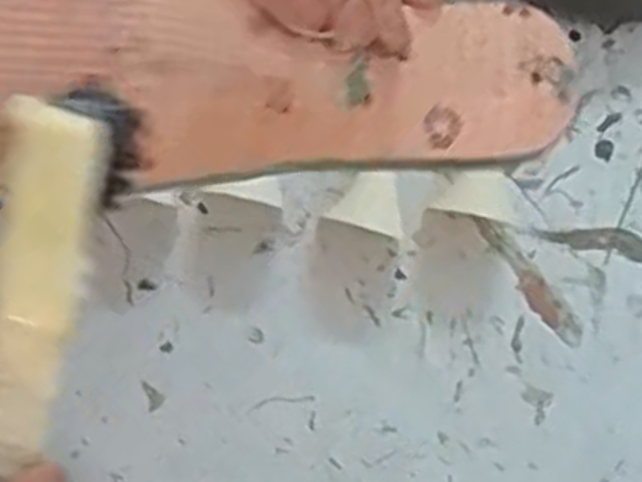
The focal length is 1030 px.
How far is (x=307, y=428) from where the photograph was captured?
0.527 m

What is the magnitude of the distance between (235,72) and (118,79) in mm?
32

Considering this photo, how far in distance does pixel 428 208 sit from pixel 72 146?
0.354 metres

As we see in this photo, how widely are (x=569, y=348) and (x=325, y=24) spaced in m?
0.328

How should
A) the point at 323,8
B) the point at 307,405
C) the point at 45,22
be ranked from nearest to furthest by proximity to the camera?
1. the point at 45,22
2. the point at 323,8
3. the point at 307,405

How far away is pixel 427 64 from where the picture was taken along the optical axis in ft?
1.039

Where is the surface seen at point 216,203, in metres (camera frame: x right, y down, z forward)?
(-0.056, -0.020, 0.547)

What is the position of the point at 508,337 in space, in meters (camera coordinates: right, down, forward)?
(0.096, 0.050, 0.555)

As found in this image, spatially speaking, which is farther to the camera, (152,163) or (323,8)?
(323,8)

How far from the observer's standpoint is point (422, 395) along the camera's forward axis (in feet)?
1.777

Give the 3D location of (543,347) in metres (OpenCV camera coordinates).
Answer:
(0.114, 0.055, 0.557)

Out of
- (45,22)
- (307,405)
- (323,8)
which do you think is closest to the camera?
(45,22)

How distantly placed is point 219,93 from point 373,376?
0.307 meters

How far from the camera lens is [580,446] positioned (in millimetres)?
547

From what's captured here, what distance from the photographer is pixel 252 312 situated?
538 mm

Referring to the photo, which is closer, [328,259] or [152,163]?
[152,163]

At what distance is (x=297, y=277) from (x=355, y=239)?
0.124 ft

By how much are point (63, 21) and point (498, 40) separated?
147mm

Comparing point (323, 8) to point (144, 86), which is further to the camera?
point (323, 8)

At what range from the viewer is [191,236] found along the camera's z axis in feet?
1.781

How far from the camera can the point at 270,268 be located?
0.544 metres

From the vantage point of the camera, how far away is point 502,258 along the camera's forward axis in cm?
56.6

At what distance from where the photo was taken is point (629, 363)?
0.563 meters
